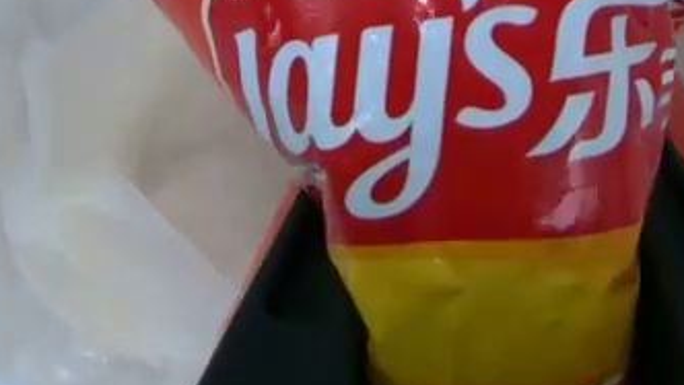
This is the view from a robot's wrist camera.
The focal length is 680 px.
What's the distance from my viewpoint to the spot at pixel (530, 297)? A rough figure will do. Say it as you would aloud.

Seventy-two millimetres.

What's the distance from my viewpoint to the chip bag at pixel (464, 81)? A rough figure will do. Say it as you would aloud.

Sixty-four millimetres.

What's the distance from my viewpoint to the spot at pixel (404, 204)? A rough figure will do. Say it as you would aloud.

Seventy millimetres.

